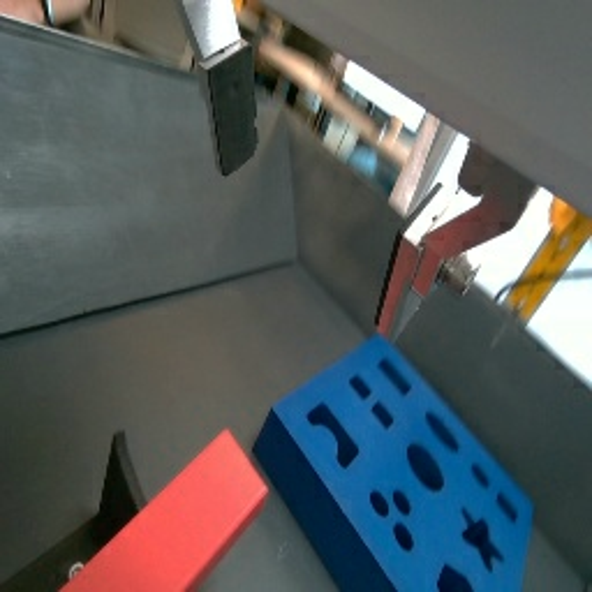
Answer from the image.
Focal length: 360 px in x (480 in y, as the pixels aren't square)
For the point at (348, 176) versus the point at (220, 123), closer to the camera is the point at (220, 123).
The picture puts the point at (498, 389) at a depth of 48.9 centimeters.
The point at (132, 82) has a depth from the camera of 41.8 centimeters.
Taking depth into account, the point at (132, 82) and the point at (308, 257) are 32.9 centimeters apart.
